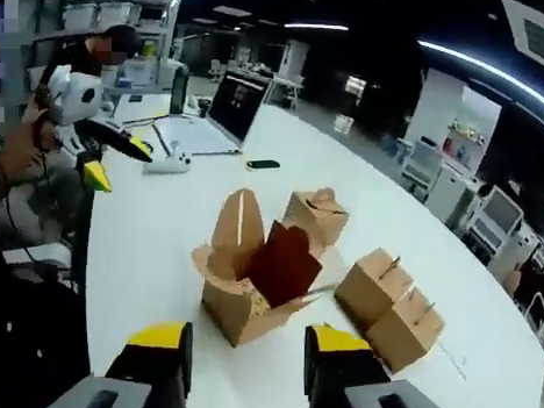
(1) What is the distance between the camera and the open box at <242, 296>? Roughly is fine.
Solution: 243 mm
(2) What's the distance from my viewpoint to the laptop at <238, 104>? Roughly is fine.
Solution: 835 mm
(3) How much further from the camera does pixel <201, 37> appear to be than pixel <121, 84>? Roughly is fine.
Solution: 3157 mm
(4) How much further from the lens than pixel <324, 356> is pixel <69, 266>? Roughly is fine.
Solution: 341 mm
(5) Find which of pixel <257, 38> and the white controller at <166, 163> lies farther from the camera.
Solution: Pixel <257, 38>
